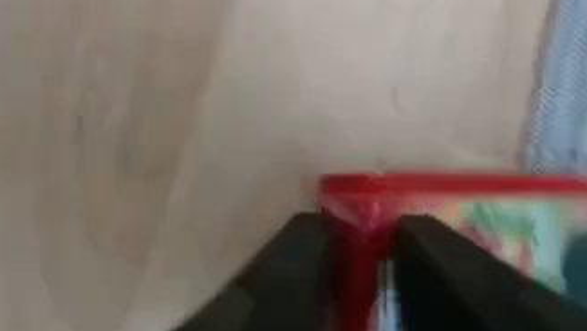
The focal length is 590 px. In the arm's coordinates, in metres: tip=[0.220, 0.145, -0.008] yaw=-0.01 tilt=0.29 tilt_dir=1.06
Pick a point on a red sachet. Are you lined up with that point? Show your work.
Red sachet: at (571, 257)
Going straight down, the gripper lands at: (359, 226)
Error right in the image ≈ 0.040 m
Error up in the image ≈ -0.007 m
Image right, in the arm's axes = (cos(yaw), sin(yaw)) = (cos(-0.01), sin(-0.01)) = (1.000, -0.010)
Image up, in the arm's axes = (-sin(yaw), cos(yaw)) = (0.010, 1.000)
Move = error right · image right + error up · image up = 0.040 · (1.000, -0.010) + (-0.007) · (0.010, 1.000) = (0.040, -0.007) m
Target = tip + move = (0.220, 0.145) + (0.040, -0.007) = (0.260, 0.138) m
Distance to move = √(0.040² + (-0.007)²) = 0.041 m
Lined up (within 0.02 m)? 0.041 ≥ 0.02, so no
